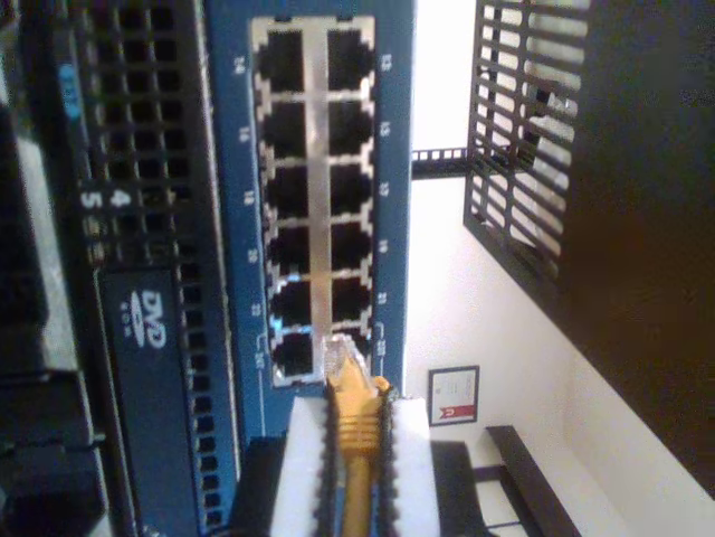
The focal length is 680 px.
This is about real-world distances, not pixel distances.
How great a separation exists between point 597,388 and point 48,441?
14.799ft

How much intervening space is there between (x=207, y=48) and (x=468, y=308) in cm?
423.1

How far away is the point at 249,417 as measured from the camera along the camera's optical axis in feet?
0.567

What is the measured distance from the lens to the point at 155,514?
16.7 cm

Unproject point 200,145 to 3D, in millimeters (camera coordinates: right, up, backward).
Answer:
(-33, 24, -136)

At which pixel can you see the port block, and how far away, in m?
(315,200), 0.156 m

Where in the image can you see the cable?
[356,448]

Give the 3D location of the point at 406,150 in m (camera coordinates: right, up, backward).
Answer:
(0.009, 0.026, -0.155)

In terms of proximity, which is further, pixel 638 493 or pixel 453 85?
pixel 638 493

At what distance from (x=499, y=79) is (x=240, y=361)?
1.323ft

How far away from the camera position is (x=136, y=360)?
15.1 centimetres

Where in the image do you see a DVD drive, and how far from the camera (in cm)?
(152,358), 15.2 cm

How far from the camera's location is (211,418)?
0.162m

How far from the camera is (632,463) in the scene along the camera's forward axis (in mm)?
3959

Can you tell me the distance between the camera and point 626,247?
0.348 meters

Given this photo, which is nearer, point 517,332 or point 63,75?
point 63,75

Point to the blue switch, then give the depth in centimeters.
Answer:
[242,285], 16.0 centimeters

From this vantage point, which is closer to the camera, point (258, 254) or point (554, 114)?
point (258, 254)

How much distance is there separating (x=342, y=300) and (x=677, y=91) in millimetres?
210

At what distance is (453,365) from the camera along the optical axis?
14.741 ft

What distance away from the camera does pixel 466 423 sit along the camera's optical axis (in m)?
4.773
